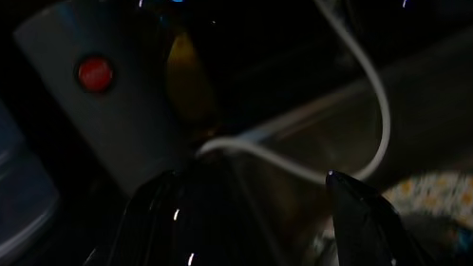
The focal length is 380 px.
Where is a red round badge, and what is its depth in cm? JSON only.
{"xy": [95, 72], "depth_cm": 43.1}
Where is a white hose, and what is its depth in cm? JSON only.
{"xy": [281, 161], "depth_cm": 54.5}
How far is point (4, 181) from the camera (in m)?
0.493
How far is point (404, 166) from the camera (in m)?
0.601
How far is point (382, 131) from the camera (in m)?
0.582
